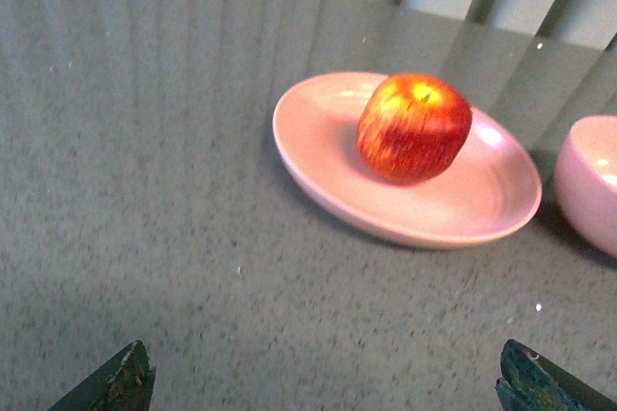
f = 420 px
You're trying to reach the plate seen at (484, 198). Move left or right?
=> right
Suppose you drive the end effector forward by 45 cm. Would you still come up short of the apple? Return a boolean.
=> false
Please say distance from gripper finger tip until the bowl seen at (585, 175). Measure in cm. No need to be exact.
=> around 26 cm
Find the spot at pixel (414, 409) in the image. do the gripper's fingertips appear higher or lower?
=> higher
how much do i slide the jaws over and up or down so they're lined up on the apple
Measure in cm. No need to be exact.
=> 7 cm to the right / 1 cm up
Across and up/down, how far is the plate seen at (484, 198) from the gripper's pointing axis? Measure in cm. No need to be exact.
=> 14 cm to the right / 5 cm down
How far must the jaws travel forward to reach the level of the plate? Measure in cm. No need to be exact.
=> around 21 cm
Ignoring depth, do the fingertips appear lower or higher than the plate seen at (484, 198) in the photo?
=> lower
